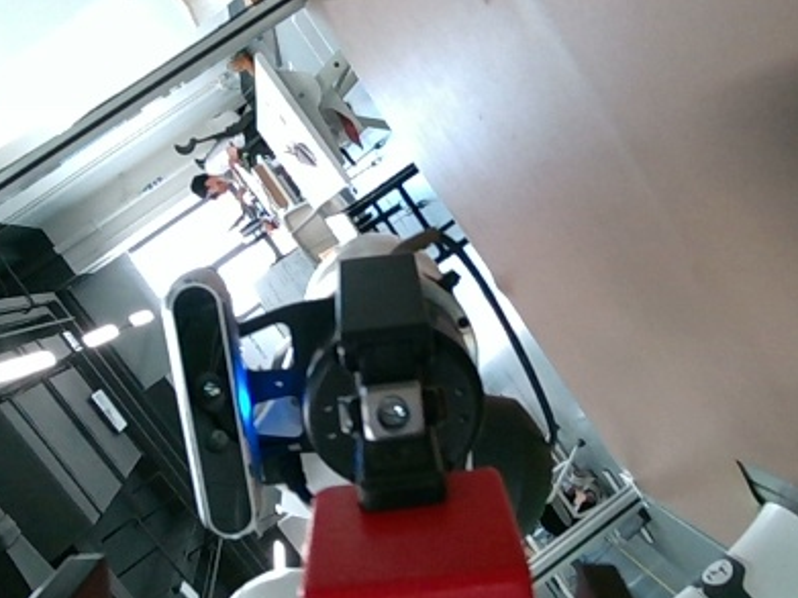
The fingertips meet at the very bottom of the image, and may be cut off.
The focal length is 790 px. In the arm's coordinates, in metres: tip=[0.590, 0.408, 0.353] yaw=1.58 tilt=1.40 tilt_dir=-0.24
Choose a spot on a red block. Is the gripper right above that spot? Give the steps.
Red block: at (419, 596)
Spot straight below the gripper: right of the image
Offset right in the image ≈ 0.020 m, ignoring height (the point only appears left of the landing spot because of the viewpoint)
Offset up in the image ≈ -0.048 m
Image right, in the arm's axes = (cos(yaw), sin(yaw)) = (cos(1.58), sin(1.58)) = (-0.009, 1.000)
Image up, in the arm's axes = (-sin(yaw), cos(yaw)) = (-1.000, -0.009)
Move = offset right × image right + offset up × image up = 0.020 × (-0.009, 1.000) + (-0.048) × (-1.000, -0.009) = (0.048, 0.020) m
Goal = tip + move = (0.590, 0.408) + (0.048, 0.020) = (0.638, 0.428) m
Length of the move = √(0.048² + 0.020²) = 0.052 m
Lined up (within 0.02 m)? 0.052 ≥ 0.02, so no
